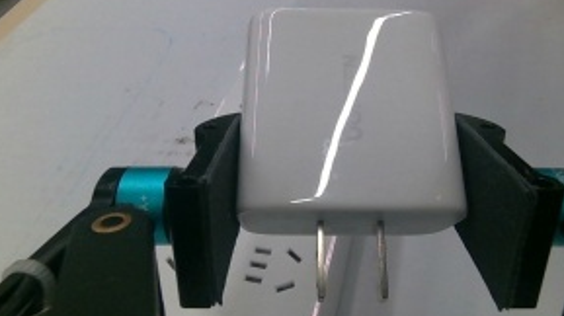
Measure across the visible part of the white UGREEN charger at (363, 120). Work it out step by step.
Actual span ≈ 4.1 cm
Endpoints: (242, 120), (453, 120)
Apparent span = 453 − 242 = 211 px
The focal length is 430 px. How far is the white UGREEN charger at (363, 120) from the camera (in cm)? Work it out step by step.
Distance from the camera = focal length × actual span / apparent span = 430 × 4.1 / 211 = 8.4 cm
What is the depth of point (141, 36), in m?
0.37
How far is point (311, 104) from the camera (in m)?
0.08
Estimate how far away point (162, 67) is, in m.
0.34
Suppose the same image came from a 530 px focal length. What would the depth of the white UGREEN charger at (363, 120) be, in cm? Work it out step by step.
Distance from the camera = focal length × actual span / apparent span = 530 × 4.1 / 211 = 10.3 cm
